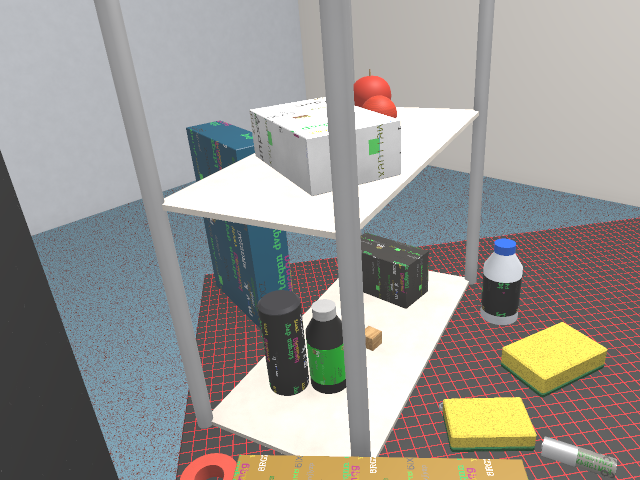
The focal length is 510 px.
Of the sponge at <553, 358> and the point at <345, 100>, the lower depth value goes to the point at <345, 100>.
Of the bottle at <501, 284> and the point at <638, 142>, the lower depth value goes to the bottle at <501, 284>.
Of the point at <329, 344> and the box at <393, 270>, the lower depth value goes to the point at <329, 344>.
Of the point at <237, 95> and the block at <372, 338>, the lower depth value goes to the block at <372, 338>.
